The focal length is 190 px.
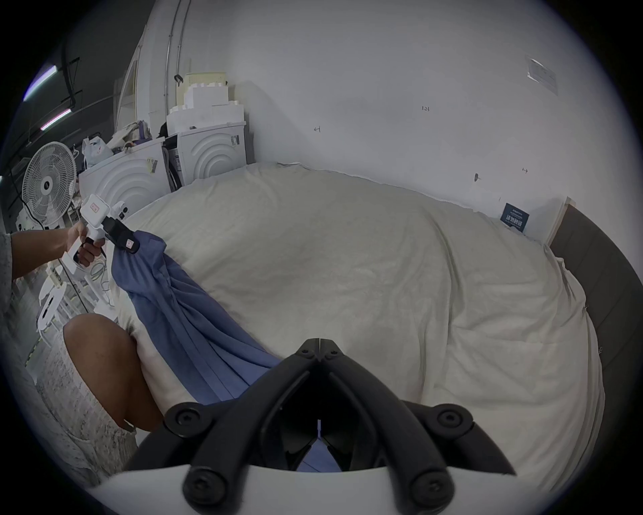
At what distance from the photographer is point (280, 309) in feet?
0.99

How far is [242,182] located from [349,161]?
647 mm

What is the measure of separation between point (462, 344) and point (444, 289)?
126 millimetres

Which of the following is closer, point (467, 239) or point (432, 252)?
point (432, 252)

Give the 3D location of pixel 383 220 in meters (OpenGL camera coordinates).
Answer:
(0.191, 0.114, -0.560)

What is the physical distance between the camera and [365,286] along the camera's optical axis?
348 millimetres

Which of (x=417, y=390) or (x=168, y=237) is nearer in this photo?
(x=417, y=390)

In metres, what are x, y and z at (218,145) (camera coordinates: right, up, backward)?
(-0.726, 0.788, -1.060)

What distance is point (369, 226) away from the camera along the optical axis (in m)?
0.52

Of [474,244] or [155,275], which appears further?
[474,244]

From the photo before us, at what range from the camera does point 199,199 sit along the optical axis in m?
0.69

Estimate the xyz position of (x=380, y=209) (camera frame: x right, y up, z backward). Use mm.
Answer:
(205, 166, -624)

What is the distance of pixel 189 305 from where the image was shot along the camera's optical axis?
27.3 cm

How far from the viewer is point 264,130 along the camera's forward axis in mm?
1257

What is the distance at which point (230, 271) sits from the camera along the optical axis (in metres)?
0.37

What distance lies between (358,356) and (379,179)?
1.04 m

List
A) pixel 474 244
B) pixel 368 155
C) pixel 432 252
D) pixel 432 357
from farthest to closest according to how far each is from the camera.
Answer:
pixel 368 155 > pixel 474 244 > pixel 432 252 > pixel 432 357

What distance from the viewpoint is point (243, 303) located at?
31.0cm

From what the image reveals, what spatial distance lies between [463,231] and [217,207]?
0.89 m

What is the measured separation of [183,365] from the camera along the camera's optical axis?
0.20 meters

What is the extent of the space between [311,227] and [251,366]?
0.38 meters

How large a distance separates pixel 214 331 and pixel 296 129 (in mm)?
1335

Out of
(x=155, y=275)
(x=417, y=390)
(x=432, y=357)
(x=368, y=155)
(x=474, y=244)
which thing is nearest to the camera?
(x=417, y=390)
